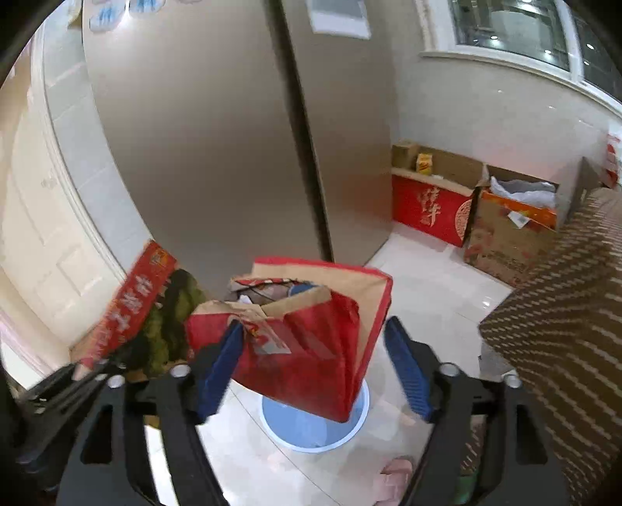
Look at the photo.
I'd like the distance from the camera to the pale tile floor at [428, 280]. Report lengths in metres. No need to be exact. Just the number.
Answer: 0.95
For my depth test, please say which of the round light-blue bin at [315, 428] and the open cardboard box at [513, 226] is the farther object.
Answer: open cardboard box
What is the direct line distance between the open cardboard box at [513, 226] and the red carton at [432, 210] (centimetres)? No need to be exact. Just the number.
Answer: 43
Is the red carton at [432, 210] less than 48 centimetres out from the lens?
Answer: Nope.
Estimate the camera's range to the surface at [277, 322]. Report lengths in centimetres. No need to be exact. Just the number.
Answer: 10
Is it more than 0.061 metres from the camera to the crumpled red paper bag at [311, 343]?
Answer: Yep.
